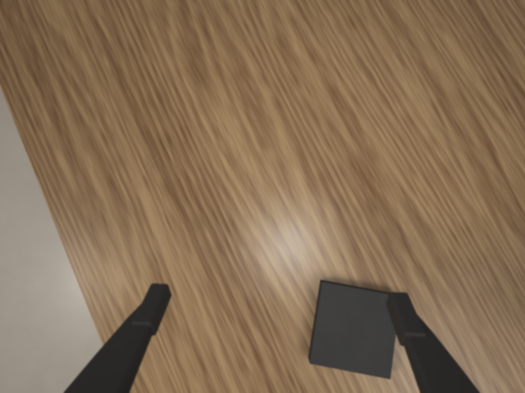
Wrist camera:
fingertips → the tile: 13 centimeters
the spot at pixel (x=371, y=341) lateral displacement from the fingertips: 7 centimeters to the right
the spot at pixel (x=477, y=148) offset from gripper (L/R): 16 centimeters to the right
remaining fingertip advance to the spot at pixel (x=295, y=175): 13 centimeters
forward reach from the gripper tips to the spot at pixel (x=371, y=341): 4 centimeters
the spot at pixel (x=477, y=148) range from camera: 23 centimeters
